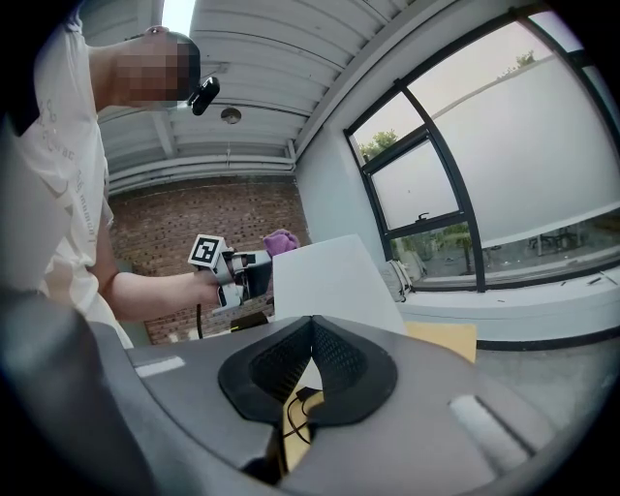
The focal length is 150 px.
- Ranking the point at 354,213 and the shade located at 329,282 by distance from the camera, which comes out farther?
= point at 354,213
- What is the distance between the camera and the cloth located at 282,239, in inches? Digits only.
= 11.8
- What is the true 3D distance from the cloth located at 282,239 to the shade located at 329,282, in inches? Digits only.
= 6.3
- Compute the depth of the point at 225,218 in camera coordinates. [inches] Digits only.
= 73.3
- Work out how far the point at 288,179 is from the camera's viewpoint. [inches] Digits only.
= 96.7
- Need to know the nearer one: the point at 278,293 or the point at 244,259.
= point at 278,293
